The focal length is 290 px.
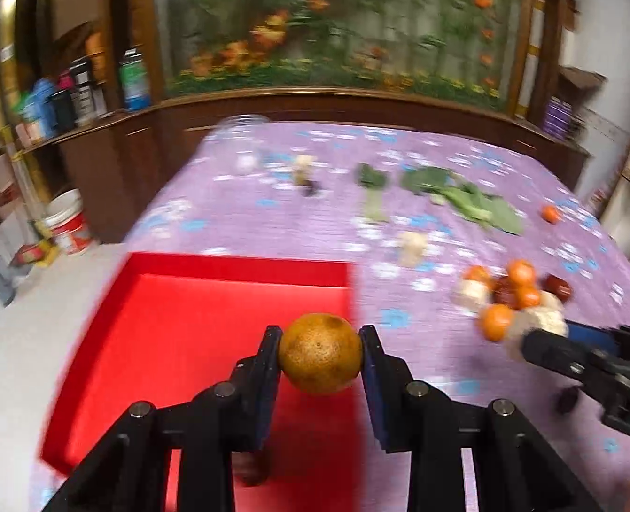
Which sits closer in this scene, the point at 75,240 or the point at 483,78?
the point at 483,78

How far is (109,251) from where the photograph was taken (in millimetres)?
1400

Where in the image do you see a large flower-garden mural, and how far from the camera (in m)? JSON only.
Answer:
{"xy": [337, 13], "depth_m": 0.928}

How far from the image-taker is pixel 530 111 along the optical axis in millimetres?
1165

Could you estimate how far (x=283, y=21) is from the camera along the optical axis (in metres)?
0.933

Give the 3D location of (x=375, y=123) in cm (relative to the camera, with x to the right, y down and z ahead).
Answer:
(27.6, -61.1, 121.0)

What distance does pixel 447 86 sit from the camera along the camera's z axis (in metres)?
1.130

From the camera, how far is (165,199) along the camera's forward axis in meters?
0.388

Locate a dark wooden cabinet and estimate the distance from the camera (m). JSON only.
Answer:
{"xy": [369, 116], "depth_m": 1.188}

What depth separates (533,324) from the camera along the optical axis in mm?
122

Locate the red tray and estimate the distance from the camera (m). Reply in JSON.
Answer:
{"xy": [172, 318], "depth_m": 0.244}

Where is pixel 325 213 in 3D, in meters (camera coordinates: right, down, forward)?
(0.013, -0.056, 0.373)

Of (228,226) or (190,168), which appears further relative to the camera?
(190,168)

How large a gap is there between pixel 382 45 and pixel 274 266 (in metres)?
1.291

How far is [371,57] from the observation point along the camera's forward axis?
1077 millimetres

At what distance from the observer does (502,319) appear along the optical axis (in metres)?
0.217

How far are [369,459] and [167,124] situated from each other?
147.9 centimetres

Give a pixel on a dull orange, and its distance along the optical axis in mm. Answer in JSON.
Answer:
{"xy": [320, 352], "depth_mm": 98}

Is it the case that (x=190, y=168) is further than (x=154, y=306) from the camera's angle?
Yes

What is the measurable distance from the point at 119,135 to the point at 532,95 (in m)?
2.196

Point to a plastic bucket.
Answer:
[67, 222]

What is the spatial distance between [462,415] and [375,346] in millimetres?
43
